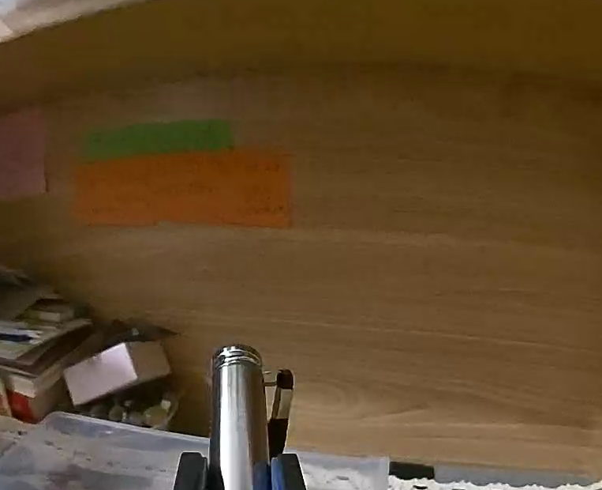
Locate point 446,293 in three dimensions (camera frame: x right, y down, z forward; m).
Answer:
(0.121, 0.036, 0.392)

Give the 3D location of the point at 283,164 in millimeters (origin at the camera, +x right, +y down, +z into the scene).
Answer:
(-13, -66, 396)

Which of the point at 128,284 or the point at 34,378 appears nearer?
the point at 34,378

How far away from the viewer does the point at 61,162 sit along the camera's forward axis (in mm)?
428

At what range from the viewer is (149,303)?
0.44m

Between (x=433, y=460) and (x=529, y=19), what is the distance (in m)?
0.38

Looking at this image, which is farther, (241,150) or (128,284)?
(128,284)

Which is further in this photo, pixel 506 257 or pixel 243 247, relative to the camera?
pixel 243 247

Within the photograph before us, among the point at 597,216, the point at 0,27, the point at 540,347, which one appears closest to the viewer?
the point at 0,27

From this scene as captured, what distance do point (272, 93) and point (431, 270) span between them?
0.19m

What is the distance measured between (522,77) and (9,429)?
51.7 centimetres

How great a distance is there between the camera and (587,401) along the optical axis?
0.38m

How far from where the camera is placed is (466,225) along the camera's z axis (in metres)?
0.38

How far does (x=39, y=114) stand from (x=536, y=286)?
0.48 m

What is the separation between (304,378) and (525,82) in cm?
31.9

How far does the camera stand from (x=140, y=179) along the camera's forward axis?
1.375ft

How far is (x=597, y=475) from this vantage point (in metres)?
0.36

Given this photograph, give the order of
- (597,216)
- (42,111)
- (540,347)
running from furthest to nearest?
1. (42,111)
2. (540,347)
3. (597,216)

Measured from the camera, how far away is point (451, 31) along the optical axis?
0.762 ft

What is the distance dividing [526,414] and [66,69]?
46.1cm

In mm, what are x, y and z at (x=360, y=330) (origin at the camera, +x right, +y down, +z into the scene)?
(51, 72, 411)

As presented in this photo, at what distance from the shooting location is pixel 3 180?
0.44m

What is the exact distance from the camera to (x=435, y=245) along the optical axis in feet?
1.27
